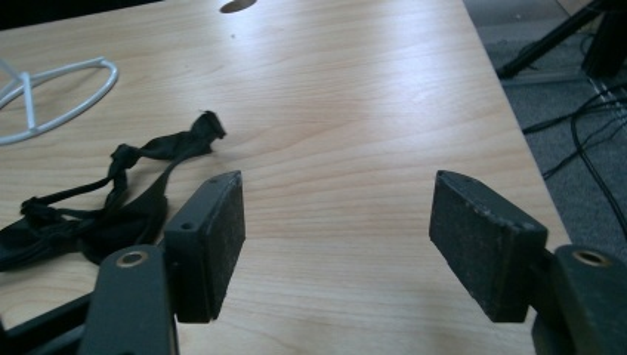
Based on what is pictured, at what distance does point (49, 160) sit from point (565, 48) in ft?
5.471

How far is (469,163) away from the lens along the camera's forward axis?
0.536 ft

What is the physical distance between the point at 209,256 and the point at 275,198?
0.104m

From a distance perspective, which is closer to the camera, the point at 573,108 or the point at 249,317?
the point at 249,317

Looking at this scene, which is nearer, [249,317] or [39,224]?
[249,317]

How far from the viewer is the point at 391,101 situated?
0.210 metres

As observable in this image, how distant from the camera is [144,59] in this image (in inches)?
13.57

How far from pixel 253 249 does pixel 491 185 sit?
0.118m

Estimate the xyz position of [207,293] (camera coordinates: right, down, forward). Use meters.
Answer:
(-0.023, 0.026, 0.070)

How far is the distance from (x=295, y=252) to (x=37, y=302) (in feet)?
0.430

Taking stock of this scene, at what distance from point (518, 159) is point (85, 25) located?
1.989 feet

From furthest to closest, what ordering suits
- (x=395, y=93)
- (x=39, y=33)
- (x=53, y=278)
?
1. (x=39, y=33)
2. (x=395, y=93)
3. (x=53, y=278)

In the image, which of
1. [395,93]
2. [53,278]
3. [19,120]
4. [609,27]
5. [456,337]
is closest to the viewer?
[456,337]

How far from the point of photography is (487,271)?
0.072m

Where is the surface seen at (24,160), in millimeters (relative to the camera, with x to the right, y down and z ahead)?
(-229, -13, 253)

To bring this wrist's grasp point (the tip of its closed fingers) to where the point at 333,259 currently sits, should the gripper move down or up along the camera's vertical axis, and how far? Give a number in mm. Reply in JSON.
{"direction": "down", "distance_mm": 30}

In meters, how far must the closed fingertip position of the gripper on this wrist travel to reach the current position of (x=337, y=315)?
0.050

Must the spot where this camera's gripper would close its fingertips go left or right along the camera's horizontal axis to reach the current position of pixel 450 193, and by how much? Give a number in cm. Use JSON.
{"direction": "right", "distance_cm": 2.8}

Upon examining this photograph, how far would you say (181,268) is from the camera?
0.069 m

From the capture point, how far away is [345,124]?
20.3cm

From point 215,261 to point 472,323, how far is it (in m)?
0.097

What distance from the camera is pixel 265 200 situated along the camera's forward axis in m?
0.174

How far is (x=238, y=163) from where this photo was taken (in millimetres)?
199

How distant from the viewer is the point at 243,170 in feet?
0.634

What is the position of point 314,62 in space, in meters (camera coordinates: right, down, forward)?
(0.001, -0.094, 0.264)

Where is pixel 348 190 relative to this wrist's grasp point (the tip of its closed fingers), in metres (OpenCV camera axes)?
(0.010, 0.000, 0.055)

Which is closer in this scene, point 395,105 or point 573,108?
point 395,105
